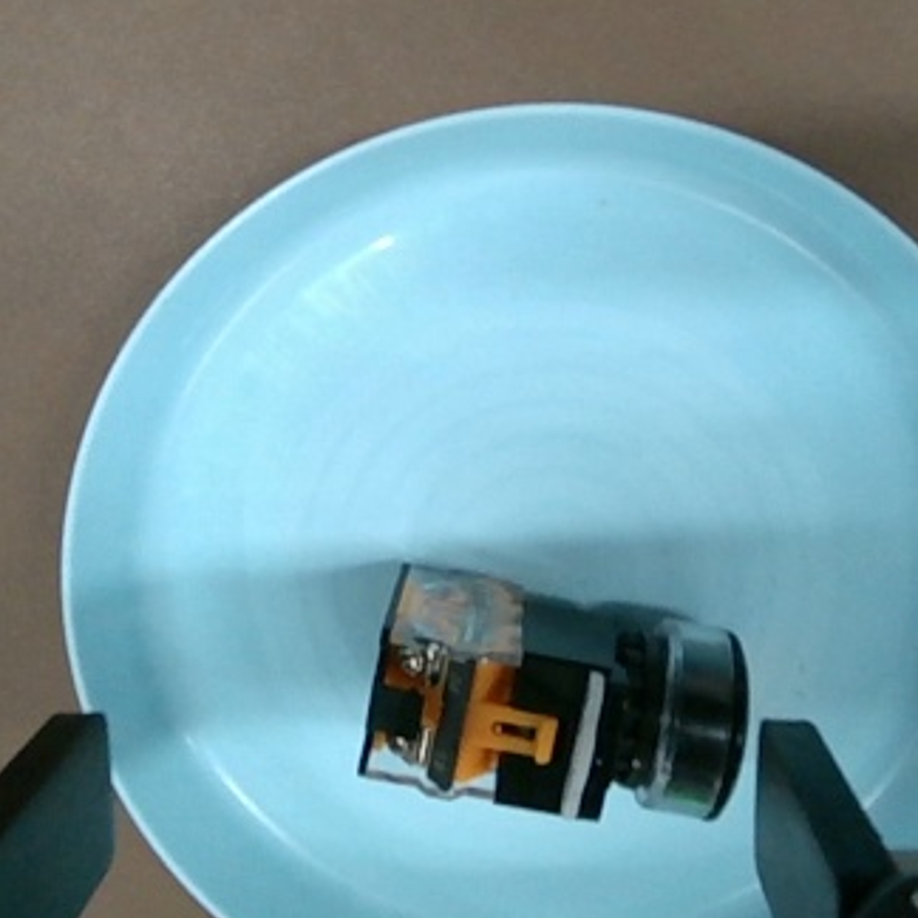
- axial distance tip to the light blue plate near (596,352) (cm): 5.3
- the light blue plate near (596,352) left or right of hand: right
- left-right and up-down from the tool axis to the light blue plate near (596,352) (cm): 2.8 right; 6.0 up
